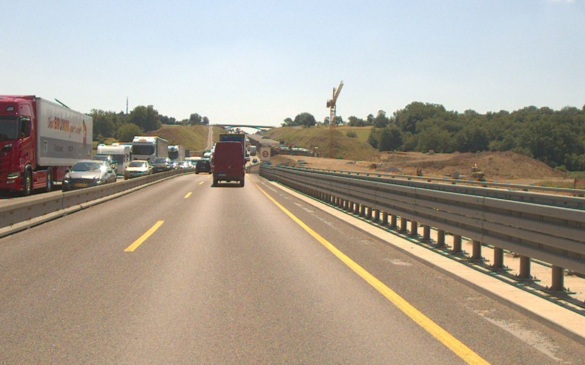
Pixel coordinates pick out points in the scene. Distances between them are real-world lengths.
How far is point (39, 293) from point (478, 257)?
6861 millimetres

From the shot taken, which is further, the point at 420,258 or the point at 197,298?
the point at 420,258

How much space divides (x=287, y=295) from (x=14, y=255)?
5428mm

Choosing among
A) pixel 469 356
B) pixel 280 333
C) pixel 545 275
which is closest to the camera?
pixel 469 356

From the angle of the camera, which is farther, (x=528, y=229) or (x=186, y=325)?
(x=528, y=229)

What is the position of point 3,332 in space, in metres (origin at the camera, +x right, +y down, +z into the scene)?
(-2.61, 1.30, 6.88)

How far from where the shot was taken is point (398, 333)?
23.8 feet

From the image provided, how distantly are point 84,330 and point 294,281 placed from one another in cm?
373

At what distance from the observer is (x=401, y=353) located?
655cm

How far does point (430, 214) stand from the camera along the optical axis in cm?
1455

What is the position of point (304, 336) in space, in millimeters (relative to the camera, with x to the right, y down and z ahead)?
(103, 1316, 6982)

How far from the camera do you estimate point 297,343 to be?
6674mm

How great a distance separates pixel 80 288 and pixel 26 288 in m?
0.65

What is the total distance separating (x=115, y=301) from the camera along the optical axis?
8449mm

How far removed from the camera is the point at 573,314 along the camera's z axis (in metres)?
7.96

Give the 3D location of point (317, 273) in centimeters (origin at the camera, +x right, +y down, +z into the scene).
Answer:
(35, 123, 1108)

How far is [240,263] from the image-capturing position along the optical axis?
39.5 feet

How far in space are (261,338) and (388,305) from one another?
2.20 m

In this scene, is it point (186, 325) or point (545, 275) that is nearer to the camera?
point (186, 325)

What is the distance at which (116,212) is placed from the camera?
895 inches

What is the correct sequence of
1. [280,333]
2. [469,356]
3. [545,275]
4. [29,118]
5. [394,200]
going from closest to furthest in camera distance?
[469,356]
[280,333]
[545,275]
[394,200]
[29,118]

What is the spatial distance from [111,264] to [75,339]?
499cm

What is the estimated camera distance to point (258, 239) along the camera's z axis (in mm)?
15797
